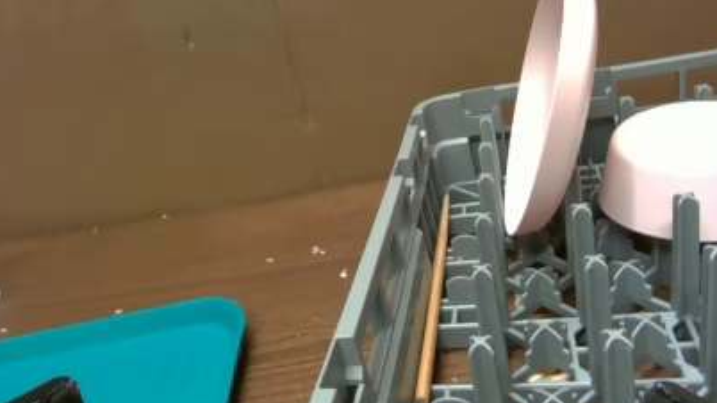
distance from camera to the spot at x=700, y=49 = 55 cm
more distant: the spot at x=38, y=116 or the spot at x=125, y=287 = the spot at x=38, y=116
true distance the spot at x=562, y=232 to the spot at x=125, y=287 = 41 cm
